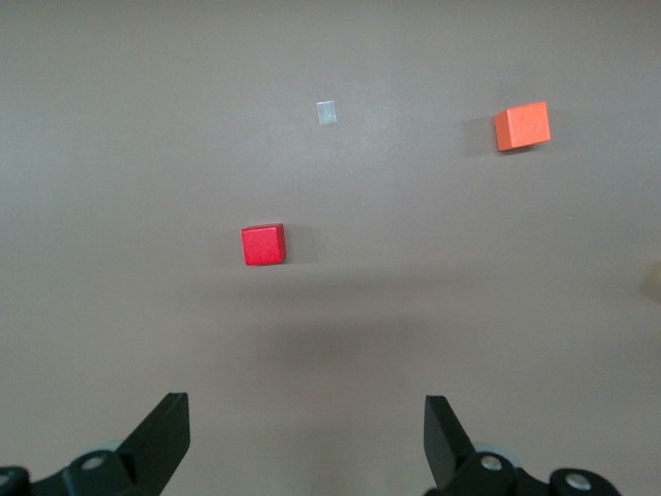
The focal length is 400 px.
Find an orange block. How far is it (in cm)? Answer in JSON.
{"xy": [522, 126], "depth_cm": 50.4}
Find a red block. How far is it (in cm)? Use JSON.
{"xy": [264, 248], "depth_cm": 53.5}
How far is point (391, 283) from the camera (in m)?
0.58
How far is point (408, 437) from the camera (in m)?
0.62
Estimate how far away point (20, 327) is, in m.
0.61
